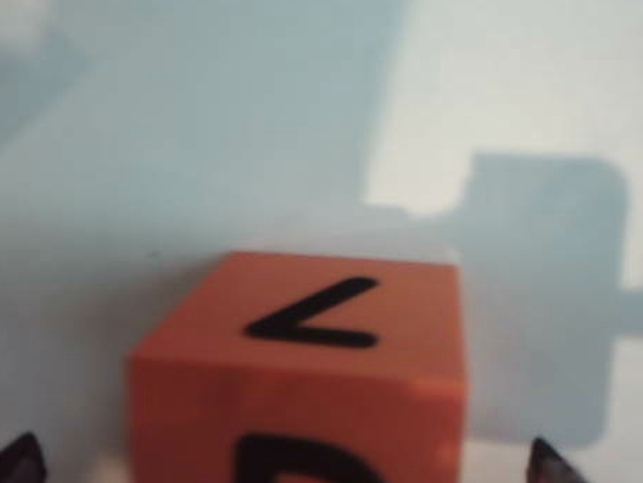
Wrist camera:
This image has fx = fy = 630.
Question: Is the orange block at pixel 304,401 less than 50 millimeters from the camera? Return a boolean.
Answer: false

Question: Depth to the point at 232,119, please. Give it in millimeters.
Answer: 135

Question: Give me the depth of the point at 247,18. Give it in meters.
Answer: 0.129

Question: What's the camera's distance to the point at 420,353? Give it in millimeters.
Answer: 95

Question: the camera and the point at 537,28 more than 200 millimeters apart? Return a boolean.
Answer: false

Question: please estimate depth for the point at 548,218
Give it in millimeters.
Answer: 130

